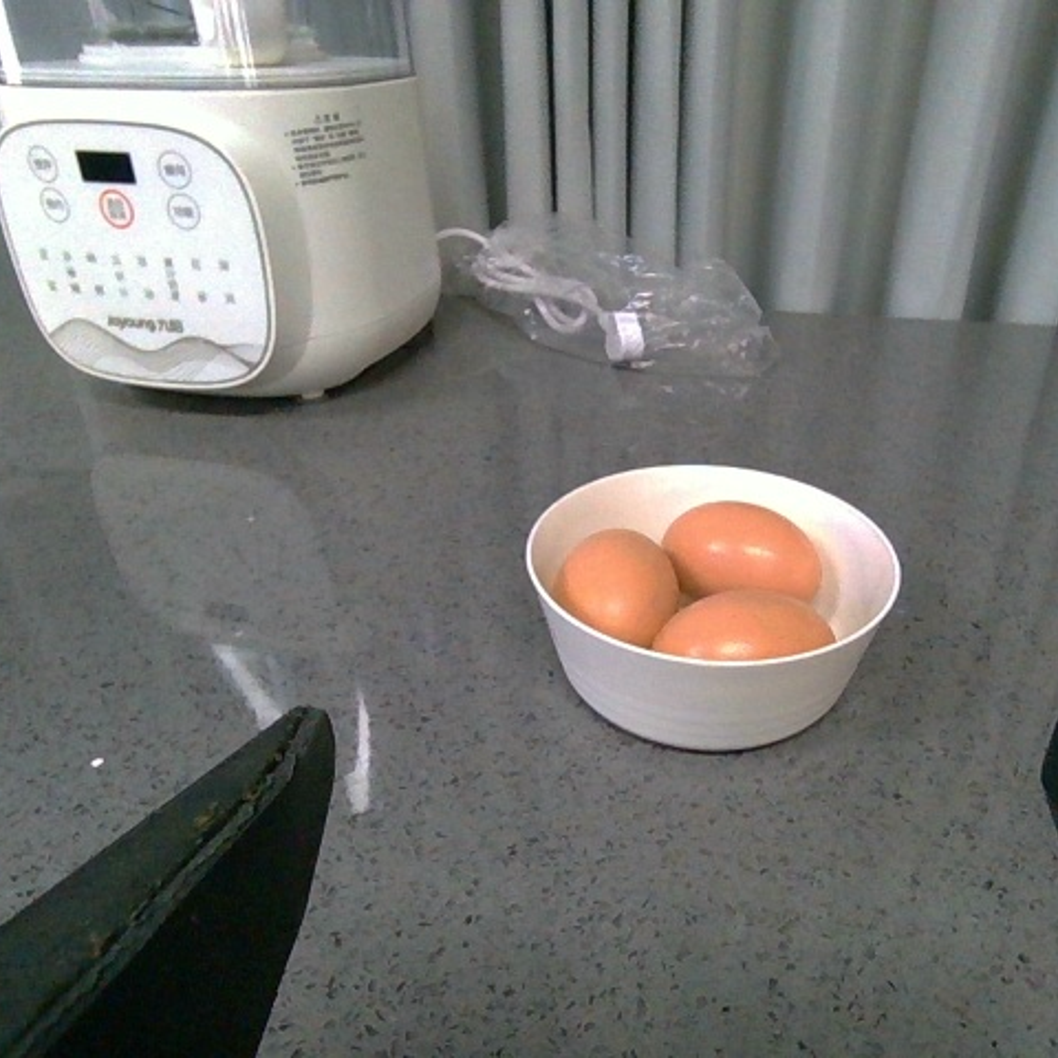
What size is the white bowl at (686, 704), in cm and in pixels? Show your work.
True size ≈ 10.4 cm
Opposite edges: (543, 608), (889, 608)
Size in the image = 889 - 543 = 346 px
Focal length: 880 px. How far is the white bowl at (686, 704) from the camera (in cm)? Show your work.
Distance from the camera = focal length * true size / size in the image = 880 * 10.4 / 346 = 26.5 cm
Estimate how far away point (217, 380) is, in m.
0.466
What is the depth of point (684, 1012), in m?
0.199
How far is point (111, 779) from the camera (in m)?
0.260
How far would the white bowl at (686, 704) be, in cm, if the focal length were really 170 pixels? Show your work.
Distance from the camera = focal length * true size / size in the image = 170 * 10.4 / 346 = 5.1 cm
